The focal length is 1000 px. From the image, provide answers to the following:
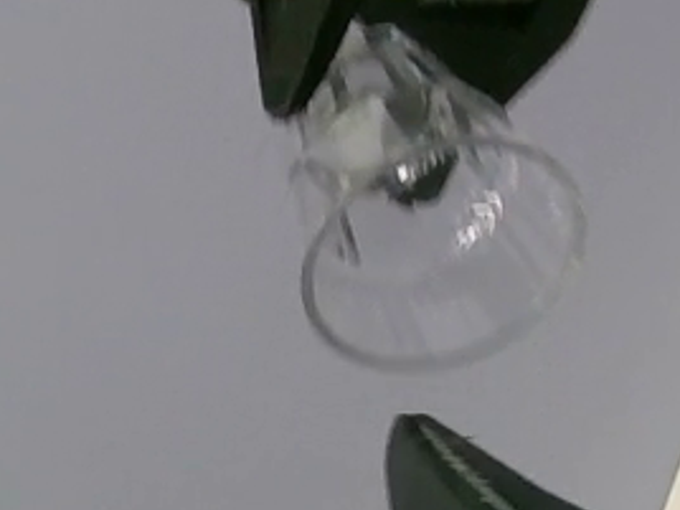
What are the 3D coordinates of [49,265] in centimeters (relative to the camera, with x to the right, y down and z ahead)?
(-20.5, 0.7, 68.2)

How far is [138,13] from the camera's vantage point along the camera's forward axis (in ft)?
2.41

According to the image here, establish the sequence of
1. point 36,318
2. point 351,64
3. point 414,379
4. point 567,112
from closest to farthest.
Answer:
point 351,64
point 36,318
point 414,379
point 567,112

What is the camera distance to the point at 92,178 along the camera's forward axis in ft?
2.30

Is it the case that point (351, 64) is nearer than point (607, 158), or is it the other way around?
point (351, 64)

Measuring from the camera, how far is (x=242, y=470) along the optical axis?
2.279 ft

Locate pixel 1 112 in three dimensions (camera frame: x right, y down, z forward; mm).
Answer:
(-242, -103, 692)

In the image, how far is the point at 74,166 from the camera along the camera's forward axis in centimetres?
70.0

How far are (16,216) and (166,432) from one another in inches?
7.32

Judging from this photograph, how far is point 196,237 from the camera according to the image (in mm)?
717

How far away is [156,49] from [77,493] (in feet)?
1.08

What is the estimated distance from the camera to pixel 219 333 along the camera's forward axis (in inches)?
27.93

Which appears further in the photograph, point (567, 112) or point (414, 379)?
point (567, 112)

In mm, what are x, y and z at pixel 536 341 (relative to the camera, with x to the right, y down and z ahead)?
(145, 66, 777)

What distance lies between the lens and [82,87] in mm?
713

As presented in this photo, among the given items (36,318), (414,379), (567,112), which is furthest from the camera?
(567,112)

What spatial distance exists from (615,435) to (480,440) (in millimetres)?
106

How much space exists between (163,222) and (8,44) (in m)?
0.17

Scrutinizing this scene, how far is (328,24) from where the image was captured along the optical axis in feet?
0.83

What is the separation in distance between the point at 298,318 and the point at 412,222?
493mm

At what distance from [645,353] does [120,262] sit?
0.41 meters

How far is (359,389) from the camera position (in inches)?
28.77

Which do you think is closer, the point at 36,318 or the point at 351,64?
the point at 351,64
